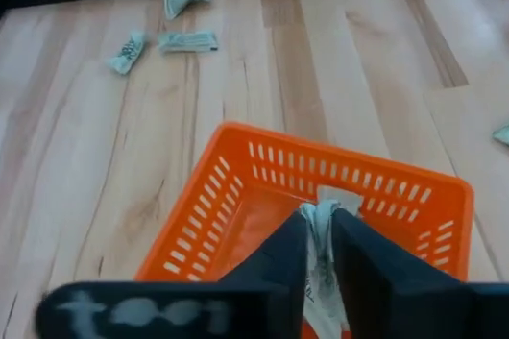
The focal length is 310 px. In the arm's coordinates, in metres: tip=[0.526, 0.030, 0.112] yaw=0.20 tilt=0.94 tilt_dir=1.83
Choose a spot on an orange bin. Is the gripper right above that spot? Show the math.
Orange bin: at (262, 170)
Where the gripper would land: (323, 291)
Offset right in the picture ≈ -0.039 m
Offset up in the picture ≈ 0.076 m
Picture right, in the arm's axes = (cos(yaw), sin(yaw)) = (cos(0.20), sin(0.20)) = (0.980, 0.199)
Picture up, in the arm's axes = (-sin(yaw), cos(yaw)) = (-0.199, 0.980)
Move = offset right × picture right + offset up × picture up = -0.039 × (0.980, 0.199) + 0.076 × (-0.199, 0.980) = (-0.053, 0.067) m
Goal = tip + move = (0.526, 0.030) + (-0.053, 0.067) = (0.473, 0.097) m
Distance to move = √((-0.053)² + 0.067²) = 0.085 m
Lined up (within 0.02 m)? 0.085 ≥ 0.02, so no
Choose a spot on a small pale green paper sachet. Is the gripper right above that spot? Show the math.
Small pale green paper sachet: at (198, 41)
Where the gripper would land: (323, 291)
Offset right in the picture ≈ -0.115 m
Offset up in the picture ≈ 0.235 m
Picture right, in the arm's axes = (cos(yaw), sin(yaw)) = (cos(0.20), sin(0.20)) = (0.980, 0.199)
Picture up, in the arm's axes = (-sin(yaw), cos(yaw)) = (-0.199, 0.980)
Move = offset right × picture right + offset up × picture up = -0.115 × (0.980, 0.199) + 0.235 × (-0.199, 0.980) = (-0.159, 0.207) m
Goal = tip + move = (0.526, 0.030) + (-0.159, 0.207) = (0.367, 0.237) m
Distance to move = √((-0.159)² + 0.207²) = 0.261 m
Lined up (within 0.02 m)? 0.261 ≥ 0.02, so no
